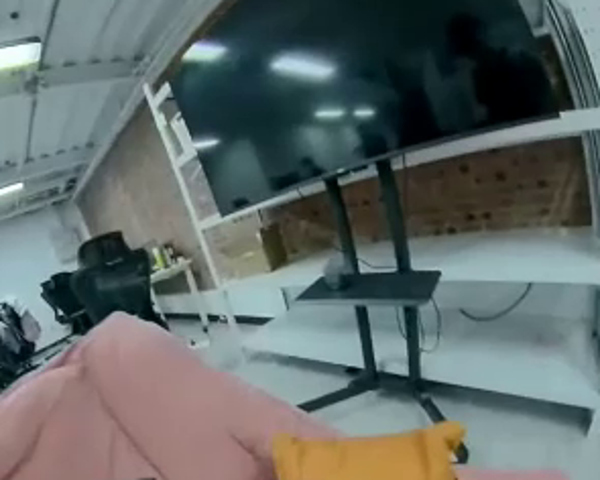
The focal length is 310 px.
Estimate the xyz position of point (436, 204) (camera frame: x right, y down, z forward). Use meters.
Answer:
(0.722, -0.207, 1.718)

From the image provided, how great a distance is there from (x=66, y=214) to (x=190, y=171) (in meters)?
3.98

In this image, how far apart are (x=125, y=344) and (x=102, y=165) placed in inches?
177.99

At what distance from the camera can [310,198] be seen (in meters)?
2.20

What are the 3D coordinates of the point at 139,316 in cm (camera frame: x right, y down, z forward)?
(-95.1, 42.5, 162.4)

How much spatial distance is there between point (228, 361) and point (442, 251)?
1.58m

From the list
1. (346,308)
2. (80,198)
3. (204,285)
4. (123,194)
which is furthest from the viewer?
(80,198)

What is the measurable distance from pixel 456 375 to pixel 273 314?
1.70m

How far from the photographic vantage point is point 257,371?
1858 millimetres

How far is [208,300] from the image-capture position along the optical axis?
3201 millimetres

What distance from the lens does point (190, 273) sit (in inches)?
120.48

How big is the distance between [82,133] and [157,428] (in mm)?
4552

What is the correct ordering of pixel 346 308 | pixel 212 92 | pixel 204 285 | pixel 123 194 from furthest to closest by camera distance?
pixel 123 194
pixel 204 285
pixel 346 308
pixel 212 92

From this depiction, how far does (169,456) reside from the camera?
1.024 feet

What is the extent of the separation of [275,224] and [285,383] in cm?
101.0

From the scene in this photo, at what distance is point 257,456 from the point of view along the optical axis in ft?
1.08

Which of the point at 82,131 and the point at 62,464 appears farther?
the point at 82,131

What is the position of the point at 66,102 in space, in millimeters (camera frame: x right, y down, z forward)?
(-2334, -1676, 2746)

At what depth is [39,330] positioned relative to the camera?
2997 mm

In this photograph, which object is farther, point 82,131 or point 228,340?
point 82,131

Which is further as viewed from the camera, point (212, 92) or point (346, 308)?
point (346, 308)

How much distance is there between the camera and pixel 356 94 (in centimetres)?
95.7

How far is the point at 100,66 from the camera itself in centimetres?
250.6
